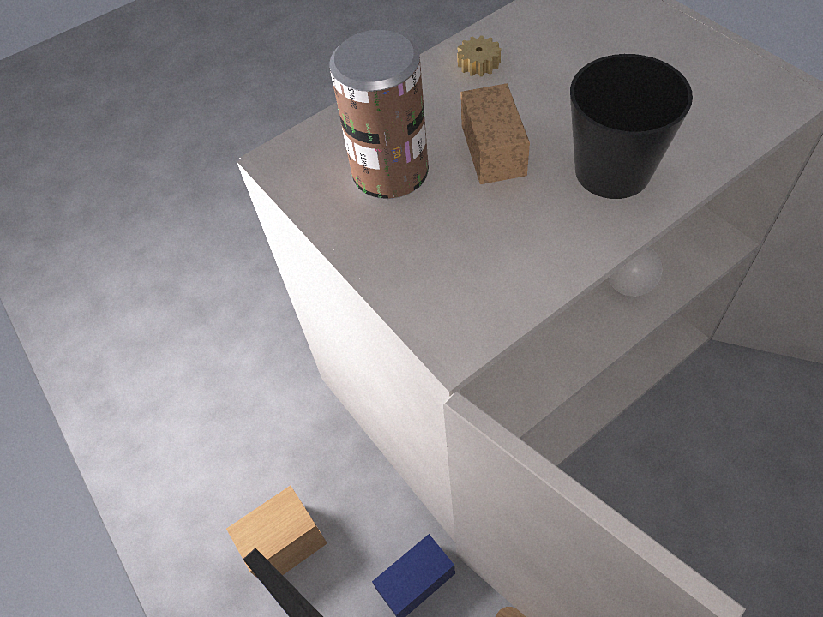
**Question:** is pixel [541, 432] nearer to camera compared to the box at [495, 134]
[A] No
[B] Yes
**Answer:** [A]

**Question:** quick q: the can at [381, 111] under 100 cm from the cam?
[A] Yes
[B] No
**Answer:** [A]

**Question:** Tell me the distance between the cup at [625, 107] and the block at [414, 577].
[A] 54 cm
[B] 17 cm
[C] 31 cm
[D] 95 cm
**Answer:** [A]

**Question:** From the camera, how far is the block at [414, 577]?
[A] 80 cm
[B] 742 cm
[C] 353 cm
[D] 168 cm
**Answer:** [A]

